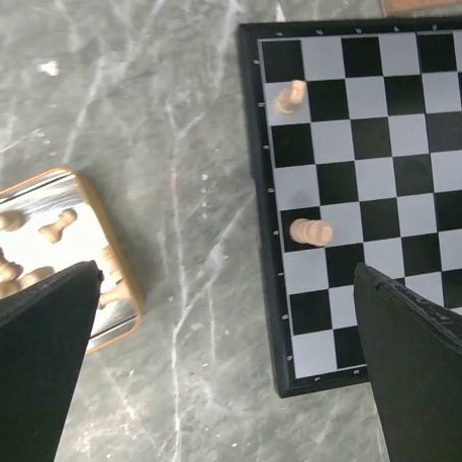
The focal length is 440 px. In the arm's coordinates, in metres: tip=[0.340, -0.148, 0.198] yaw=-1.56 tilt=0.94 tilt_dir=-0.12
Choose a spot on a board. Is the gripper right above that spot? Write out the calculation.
Board: pixel (422, 154)
Going straight down, the gripper lands at: (193, 255)
Offset right in the image ≈ 0.176 m
Offset up in the image ≈ 0.081 m
Image right, in the arm's axes = (cos(yaw), sin(yaw)) = (cos(-1.56), sin(-1.56)) = (0.011, -1.000)
Image up, in the arm's axes = (-sin(yaw), cos(yaw)) = (1.000, 0.011)
Move = offset right * image right + offset up * image up = 0.176 * (0.011, -1.000) + 0.081 * (1.000, 0.011) = (0.083, -0.175) m
Target = tip + move = (0.340, -0.148) + (0.083, -0.175) = (0.423, -0.323) m
Length of the move = sqrt(0.083^2 + (-0.175)^2) = 0.194 m
Lined up (within 0.02 m)? 0.194 >= 0.02, so no
